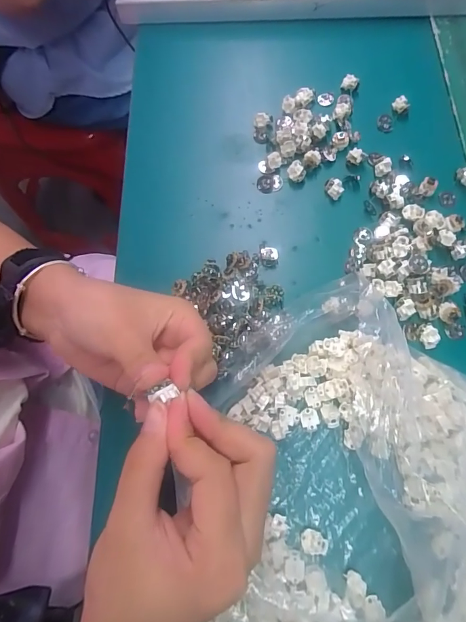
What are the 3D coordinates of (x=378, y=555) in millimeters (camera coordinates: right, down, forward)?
(93, 153, 274)

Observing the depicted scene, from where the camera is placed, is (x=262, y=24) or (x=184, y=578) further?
(x=262, y=24)

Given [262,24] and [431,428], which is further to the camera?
[262,24]

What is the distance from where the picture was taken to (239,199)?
342 millimetres

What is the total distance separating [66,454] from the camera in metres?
0.40

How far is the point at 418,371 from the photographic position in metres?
0.29

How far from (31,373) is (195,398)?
184mm

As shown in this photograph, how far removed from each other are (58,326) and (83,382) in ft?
0.63

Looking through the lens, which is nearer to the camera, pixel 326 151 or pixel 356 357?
pixel 356 357

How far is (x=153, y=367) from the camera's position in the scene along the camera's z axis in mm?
210

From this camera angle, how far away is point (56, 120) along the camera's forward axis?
0.66 m

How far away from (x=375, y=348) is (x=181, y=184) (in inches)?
8.37

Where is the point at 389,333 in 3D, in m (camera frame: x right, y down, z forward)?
(0.115, 0.015, 0.295)

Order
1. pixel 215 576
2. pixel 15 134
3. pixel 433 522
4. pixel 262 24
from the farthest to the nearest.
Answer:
pixel 15 134 > pixel 262 24 > pixel 433 522 > pixel 215 576

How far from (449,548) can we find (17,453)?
28.7cm

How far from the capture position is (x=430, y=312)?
0.30 m

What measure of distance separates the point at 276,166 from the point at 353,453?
23.4 cm

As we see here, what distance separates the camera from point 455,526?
0.884ft

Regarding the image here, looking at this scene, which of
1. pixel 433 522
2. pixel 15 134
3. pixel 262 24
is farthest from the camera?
pixel 15 134

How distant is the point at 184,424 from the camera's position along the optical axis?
0.20 meters

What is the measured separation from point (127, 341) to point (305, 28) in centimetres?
37.7

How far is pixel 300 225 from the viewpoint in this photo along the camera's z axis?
1.100 feet

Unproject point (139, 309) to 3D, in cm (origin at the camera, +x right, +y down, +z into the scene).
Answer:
(-5.7, -0.3, 25.0)
